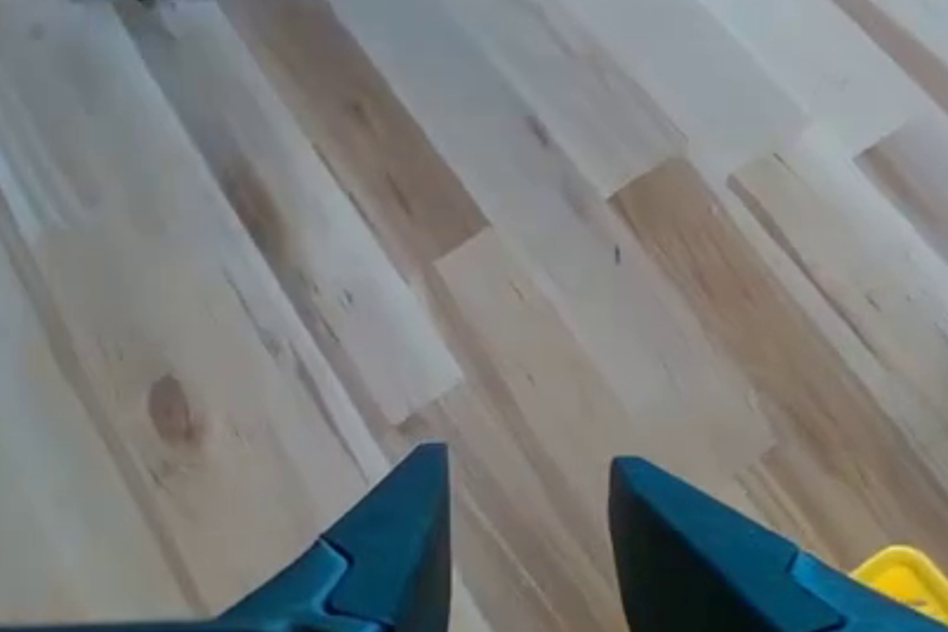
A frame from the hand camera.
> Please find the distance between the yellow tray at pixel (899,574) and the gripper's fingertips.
About 16.2 centimetres from the yellow tray at pixel (899,574).
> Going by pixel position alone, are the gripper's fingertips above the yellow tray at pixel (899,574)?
Yes.
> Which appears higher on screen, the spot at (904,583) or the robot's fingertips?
In the picture, the robot's fingertips appear higher than the spot at (904,583).
